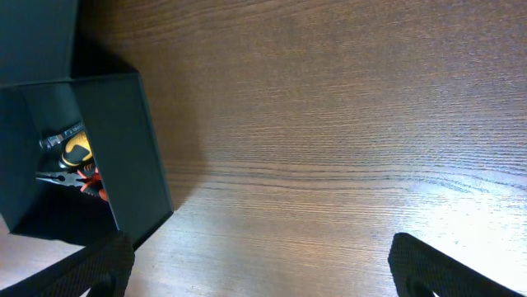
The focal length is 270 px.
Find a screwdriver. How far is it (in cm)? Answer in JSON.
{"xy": [76, 155], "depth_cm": 32.8}
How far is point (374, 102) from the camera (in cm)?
23.3
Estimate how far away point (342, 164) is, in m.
0.262
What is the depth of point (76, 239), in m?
0.312
